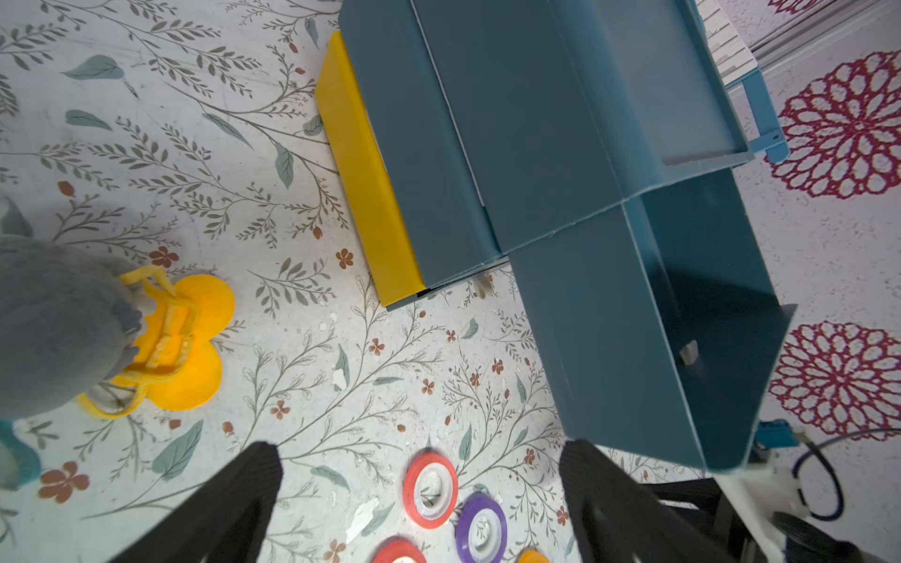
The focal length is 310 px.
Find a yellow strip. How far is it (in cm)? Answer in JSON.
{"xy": [392, 264], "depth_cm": 25.0}
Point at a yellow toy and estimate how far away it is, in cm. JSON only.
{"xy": [173, 374], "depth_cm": 19.3}
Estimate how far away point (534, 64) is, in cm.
12.8
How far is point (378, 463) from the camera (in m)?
0.255
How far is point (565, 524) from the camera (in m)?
0.340
